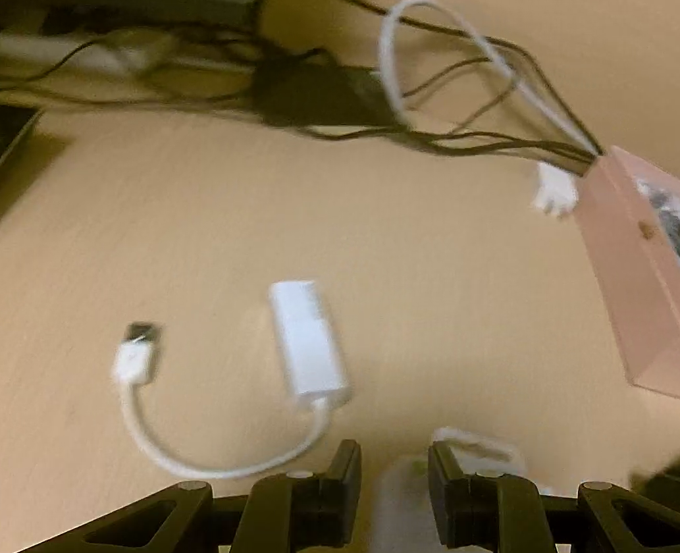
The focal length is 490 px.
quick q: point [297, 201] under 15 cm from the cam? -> No
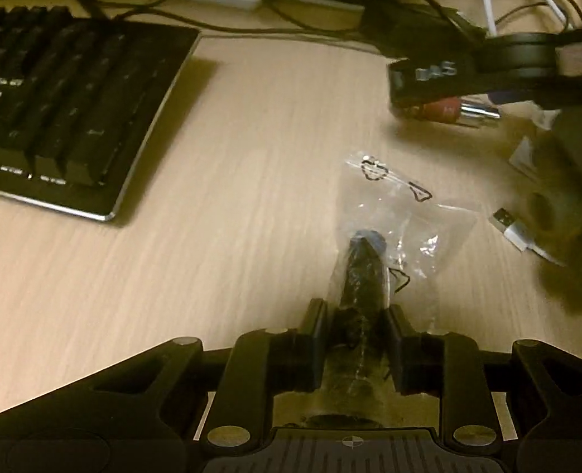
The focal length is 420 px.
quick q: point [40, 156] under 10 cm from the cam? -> No
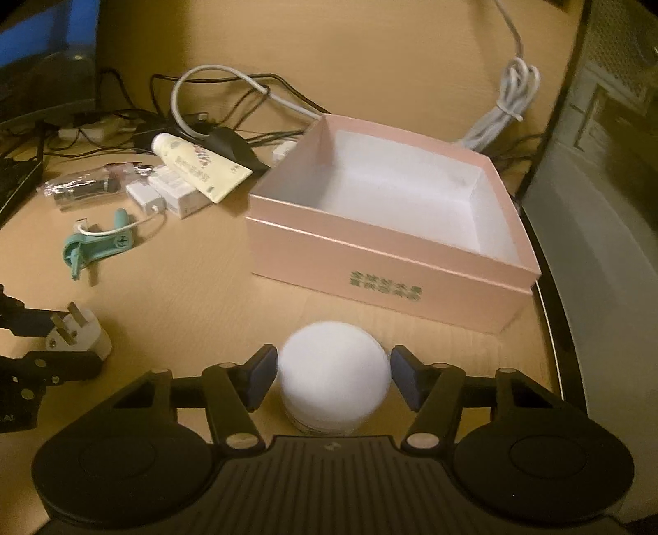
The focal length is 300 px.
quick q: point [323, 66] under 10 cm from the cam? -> No
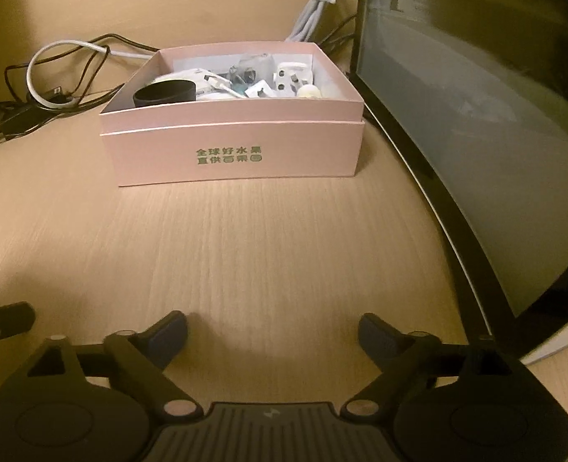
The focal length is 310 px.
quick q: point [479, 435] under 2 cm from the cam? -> No
